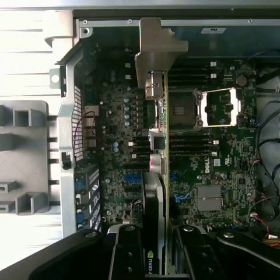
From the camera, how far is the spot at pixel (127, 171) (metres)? Around 0.411 metres
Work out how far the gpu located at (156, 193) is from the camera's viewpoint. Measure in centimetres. Around 13.4 centimetres
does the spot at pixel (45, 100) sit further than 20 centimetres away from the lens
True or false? True
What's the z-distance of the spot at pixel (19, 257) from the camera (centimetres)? Around 42.6 centimetres
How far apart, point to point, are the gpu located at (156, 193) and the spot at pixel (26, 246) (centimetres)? Around 40.3 centimetres
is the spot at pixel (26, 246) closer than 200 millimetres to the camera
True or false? False
